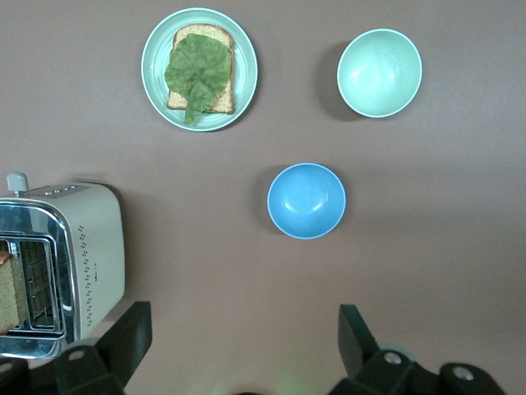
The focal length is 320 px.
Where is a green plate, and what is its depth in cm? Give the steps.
Position in the image: (156, 53)
Edge pixels: (141, 69), (257, 69)
Span in the image = 257 - 141 = 116 px
Actual span ~ 20.0 cm
Depth = focal length * actual span / span in the image = 320 * 20.0 / 116 = 55.2 cm
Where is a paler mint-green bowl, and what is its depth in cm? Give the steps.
Position in the image: (380, 63)
Edge pixels: (379, 29), (379, 117)
Span in the image = 117 - 29 = 88 px
Actual span ~ 13.6 cm
Depth = focal length * actual span / span in the image = 320 * 13.6 / 88 = 49.5 cm
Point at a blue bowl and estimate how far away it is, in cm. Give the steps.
Position in the image: (306, 199)
Edge pixels: (267, 201), (345, 201)
Span in the image = 345 - 267 = 78 px
Actual span ~ 13.8 cm
Depth = focal length * actual span / span in the image = 320 * 13.8 / 78 = 56.6 cm
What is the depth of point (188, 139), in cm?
58.9
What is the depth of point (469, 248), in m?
0.618
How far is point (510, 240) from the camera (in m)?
0.613
